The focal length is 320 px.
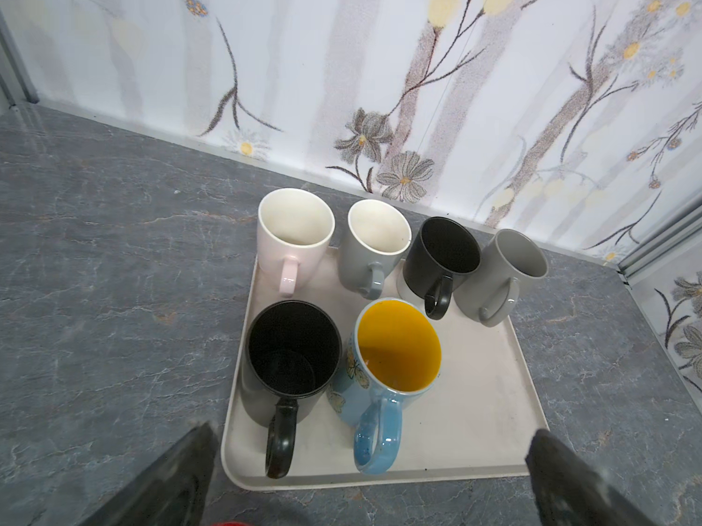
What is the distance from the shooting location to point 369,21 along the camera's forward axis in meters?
0.412

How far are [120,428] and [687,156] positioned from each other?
2.923 feet

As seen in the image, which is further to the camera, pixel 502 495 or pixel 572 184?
pixel 572 184

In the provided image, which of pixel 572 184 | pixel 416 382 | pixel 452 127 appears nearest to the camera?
pixel 416 382

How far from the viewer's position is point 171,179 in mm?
447

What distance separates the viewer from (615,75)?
0.445 metres

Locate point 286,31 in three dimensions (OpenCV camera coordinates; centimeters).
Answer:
(-8.5, -28.8, 42.4)

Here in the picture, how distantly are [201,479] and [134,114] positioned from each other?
0.574m

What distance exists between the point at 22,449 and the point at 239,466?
0.522 feet

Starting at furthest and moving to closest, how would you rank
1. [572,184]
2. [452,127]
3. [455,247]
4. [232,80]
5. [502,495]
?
[572,184], [452,127], [232,80], [455,247], [502,495]

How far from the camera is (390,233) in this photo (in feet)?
1.296

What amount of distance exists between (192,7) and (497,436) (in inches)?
24.42

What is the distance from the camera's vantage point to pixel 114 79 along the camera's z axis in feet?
1.548

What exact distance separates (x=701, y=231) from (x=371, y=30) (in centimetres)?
72.2

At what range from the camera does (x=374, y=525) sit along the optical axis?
0.286 metres

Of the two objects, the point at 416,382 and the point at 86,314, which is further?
the point at 86,314

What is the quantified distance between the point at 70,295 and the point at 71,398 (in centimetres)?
9.9

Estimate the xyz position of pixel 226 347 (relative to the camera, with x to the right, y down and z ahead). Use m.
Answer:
(-0.130, 0.083, 0.339)

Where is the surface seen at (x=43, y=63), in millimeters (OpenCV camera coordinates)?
(-422, -258, 457)

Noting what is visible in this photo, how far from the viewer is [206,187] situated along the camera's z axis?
1.505 feet

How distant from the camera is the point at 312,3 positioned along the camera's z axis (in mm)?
401

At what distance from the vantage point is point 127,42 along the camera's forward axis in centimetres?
43.8

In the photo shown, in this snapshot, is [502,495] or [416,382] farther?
[502,495]
